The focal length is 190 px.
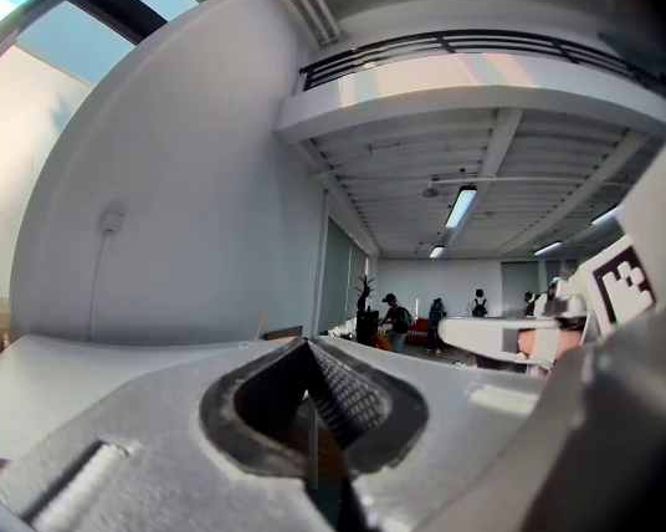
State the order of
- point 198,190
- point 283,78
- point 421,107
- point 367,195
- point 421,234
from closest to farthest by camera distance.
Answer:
point 198,190
point 421,107
point 283,78
point 367,195
point 421,234

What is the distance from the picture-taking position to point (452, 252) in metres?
4.90

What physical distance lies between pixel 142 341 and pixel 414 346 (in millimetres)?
5620

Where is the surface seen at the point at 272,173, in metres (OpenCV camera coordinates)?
(-0.483, -0.760, 1.369)

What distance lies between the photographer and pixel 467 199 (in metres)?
1.99

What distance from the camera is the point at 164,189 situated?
2.115ft

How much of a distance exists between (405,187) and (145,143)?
9.052ft

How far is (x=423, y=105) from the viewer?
98.6cm

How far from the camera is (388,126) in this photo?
1.47 meters

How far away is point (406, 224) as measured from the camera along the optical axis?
3749 mm

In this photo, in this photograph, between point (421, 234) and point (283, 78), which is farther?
point (421, 234)

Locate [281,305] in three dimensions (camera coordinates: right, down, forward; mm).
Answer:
(-443, 347, 1582)

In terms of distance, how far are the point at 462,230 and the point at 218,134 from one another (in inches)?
177.34

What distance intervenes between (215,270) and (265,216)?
57.6 cm

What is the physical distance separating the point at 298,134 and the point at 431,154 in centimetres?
144.6

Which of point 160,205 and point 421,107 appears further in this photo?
point 421,107

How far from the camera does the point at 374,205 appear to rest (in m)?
3.08

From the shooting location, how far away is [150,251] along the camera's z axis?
24.55 inches

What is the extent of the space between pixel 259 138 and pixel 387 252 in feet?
15.32

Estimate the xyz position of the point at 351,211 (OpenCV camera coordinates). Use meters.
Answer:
(0.308, -0.888, 3.019)

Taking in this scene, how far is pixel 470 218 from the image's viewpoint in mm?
3089

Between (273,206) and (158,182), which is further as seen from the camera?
(273,206)

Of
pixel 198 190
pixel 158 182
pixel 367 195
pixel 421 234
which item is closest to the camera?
pixel 158 182
